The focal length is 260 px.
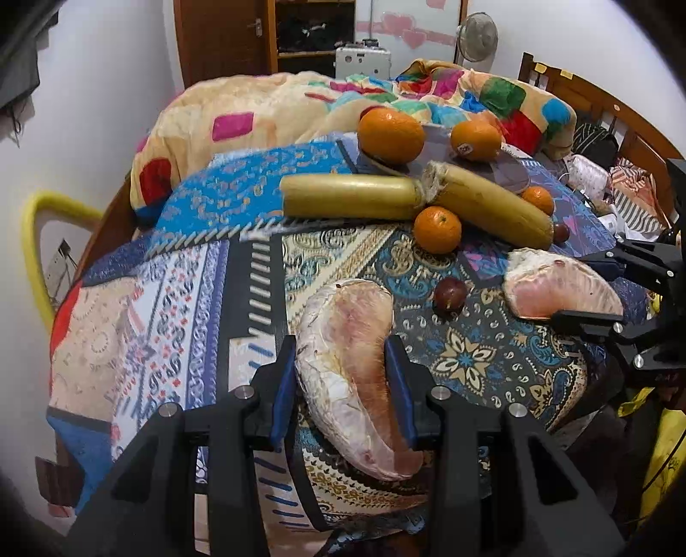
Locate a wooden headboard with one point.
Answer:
(600,107)

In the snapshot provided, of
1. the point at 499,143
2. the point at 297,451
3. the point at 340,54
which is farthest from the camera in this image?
the point at 340,54

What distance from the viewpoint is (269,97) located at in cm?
55.8

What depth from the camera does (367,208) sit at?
185 mm

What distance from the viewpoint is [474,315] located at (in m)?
0.140

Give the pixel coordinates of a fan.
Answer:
(476, 38)

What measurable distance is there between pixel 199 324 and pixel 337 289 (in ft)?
0.284

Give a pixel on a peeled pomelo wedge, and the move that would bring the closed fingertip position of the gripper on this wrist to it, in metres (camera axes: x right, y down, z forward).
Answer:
[352,368], offset (0.004, 0.002, -0.028)

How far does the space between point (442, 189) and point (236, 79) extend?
835 mm

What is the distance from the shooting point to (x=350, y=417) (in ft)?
0.282

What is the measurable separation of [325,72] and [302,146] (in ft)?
6.725

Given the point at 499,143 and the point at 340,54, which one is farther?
the point at 340,54

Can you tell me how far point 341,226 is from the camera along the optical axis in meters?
0.195

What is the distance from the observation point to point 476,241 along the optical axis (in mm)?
182

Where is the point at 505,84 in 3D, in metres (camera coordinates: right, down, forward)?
(0.488, -0.580, 0.522)

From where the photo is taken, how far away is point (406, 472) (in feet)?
0.262

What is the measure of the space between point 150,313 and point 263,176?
0.579 feet

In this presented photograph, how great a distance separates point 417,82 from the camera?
34.86 inches

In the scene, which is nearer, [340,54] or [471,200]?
[471,200]

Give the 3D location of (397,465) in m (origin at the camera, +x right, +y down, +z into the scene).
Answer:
(0.021, 0.073, 0.081)
